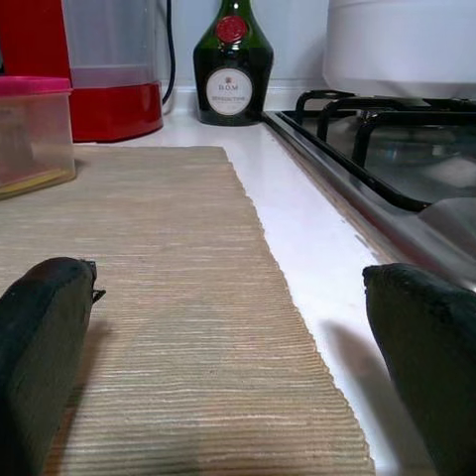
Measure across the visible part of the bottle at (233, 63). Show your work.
Actual size ≈ 9.7 cm
Opposite edges: (193, 63), (273, 63)
Apparent size = 273 − 193 = 80 px
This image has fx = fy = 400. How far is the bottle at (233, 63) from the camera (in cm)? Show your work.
Depth = focal length × actual size / apparent size = 400 × 9.7 / 80 = 48.5 cm
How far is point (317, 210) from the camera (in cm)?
22.8
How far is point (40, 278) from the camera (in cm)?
8.1
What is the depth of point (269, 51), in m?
0.484
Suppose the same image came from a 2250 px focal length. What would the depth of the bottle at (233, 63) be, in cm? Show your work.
Depth = focal length × actual size / apparent size = 2250 × 9.7 / 80 = 272.8 cm
